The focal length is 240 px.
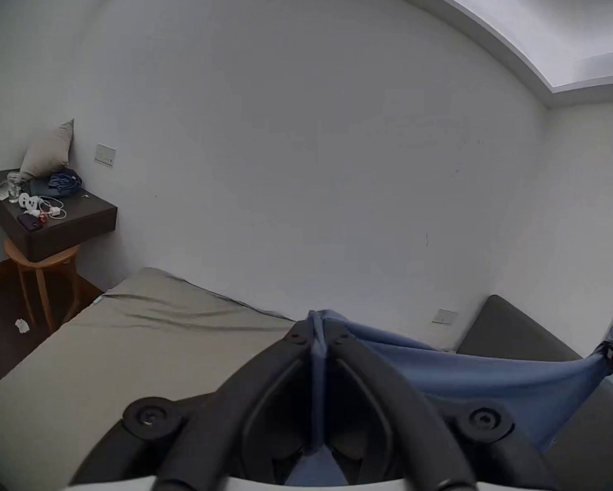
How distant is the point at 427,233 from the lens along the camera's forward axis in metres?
1.084

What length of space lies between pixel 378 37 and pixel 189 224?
1.303 m

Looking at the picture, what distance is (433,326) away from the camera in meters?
1.262

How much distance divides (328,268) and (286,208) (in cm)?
35.3

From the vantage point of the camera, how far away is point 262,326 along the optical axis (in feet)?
3.551

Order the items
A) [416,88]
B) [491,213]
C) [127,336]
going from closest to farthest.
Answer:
[127,336]
[416,88]
[491,213]

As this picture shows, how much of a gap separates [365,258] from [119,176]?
137.7 centimetres

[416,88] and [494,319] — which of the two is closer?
[416,88]

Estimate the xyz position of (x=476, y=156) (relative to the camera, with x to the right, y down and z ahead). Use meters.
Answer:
(0.889, -0.451, 0.960)

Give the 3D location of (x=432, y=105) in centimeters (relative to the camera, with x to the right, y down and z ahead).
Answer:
(61.2, -67.0, 89.1)

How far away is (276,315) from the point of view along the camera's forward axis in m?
1.192

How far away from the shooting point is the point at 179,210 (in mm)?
1043

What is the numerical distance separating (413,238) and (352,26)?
1104 mm

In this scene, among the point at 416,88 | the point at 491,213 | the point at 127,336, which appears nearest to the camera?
the point at 127,336

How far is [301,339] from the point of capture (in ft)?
0.308

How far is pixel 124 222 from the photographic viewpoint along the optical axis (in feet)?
3.467

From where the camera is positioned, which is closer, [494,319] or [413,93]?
[413,93]

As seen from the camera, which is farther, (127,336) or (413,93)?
(413,93)

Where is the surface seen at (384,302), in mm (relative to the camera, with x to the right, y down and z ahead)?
(412, 311, 1196)

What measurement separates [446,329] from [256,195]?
136.9 cm

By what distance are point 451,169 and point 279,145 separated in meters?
0.848

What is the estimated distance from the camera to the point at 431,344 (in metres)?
1.307

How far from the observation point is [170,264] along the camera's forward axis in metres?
1.129
